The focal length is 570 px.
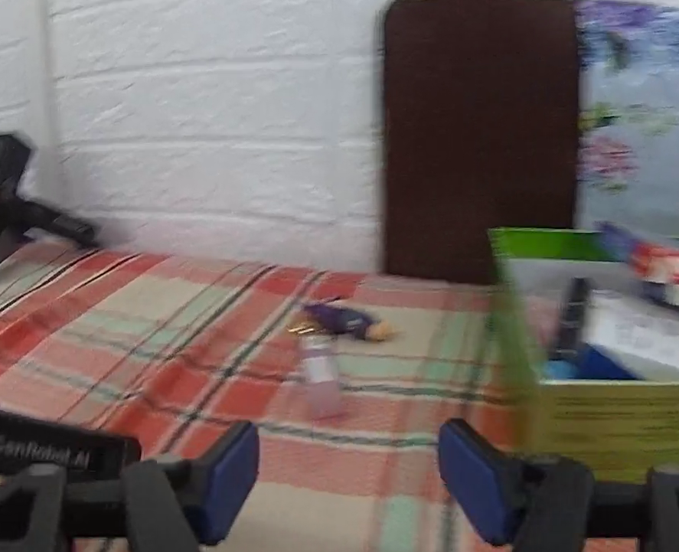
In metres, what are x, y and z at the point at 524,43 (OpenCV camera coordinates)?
(0.145, -0.186, 0.409)

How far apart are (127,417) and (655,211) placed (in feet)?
1.381

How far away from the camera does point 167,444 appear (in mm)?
287

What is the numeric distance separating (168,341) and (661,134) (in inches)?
16.17

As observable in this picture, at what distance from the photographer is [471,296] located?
17.96 inches

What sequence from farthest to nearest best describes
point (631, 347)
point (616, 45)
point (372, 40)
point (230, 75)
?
point (230, 75), point (372, 40), point (616, 45), point (631, 347)

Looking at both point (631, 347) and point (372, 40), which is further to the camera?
point (372, 40)

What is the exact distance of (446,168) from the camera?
1.520ft

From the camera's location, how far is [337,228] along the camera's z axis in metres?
0.527

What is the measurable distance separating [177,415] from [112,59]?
393 mm

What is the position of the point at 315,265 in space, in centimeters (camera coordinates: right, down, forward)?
(-2.3, -1.0, 54.5)

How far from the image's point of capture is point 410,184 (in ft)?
1.568

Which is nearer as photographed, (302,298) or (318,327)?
(318,327)

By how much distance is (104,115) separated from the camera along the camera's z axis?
547mm

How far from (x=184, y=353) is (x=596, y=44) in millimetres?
384

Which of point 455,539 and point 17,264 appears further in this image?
point 17,264

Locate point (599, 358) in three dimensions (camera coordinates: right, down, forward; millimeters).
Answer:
(122, 38, 247)

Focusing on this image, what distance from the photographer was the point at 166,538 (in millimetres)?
69

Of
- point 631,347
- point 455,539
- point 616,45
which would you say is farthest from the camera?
point 616,45

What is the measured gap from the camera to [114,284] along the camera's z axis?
0.481 m

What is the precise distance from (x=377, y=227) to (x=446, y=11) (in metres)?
0.201

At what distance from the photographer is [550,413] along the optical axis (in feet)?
0.718

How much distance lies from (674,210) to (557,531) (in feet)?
1.425
